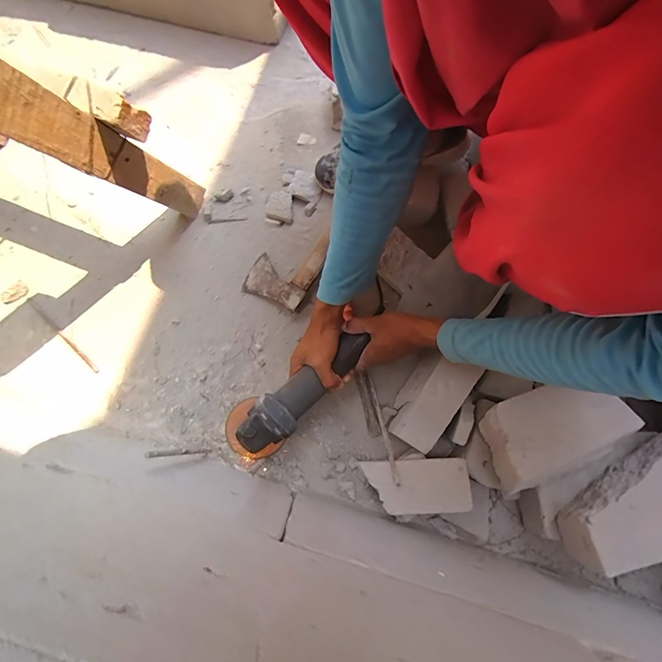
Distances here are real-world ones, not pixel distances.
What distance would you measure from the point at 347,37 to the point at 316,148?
433 millimetres

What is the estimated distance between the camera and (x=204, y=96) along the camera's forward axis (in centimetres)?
73.4

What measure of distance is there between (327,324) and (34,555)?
379mm

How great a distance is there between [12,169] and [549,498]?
1091 mm

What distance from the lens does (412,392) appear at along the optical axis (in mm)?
569

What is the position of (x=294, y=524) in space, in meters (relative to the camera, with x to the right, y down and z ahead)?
(-0.041, 0.218, 0.396)

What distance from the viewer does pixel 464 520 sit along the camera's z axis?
21.66 inches

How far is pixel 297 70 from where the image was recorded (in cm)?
74.7

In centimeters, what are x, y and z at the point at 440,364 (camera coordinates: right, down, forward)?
(17.2, 5.2, 55.4)

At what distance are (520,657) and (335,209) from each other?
0.471 metres

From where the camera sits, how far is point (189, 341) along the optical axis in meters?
0.631

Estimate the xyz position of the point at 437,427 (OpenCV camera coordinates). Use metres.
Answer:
(0.161, 0.146, 0.530)

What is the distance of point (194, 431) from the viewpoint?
1.931 feet

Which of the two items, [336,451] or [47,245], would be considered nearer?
[336,451]

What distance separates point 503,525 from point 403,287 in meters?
0.417

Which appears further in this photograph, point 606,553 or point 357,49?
point 606,553

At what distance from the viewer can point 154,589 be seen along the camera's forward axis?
0.730ft

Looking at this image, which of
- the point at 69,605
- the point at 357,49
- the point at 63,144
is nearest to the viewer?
the point at 69,605

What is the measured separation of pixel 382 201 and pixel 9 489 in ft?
1.506

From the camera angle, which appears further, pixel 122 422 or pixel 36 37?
pixel 36 37

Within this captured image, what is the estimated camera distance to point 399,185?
42.2 centimetres

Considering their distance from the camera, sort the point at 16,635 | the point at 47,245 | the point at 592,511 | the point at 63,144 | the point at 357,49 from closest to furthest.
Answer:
the point at 16,635 → the point at 357,49 → the point at 63,144 → the point at 592,511 → the point at 47,245

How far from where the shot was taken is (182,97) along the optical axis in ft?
2.389
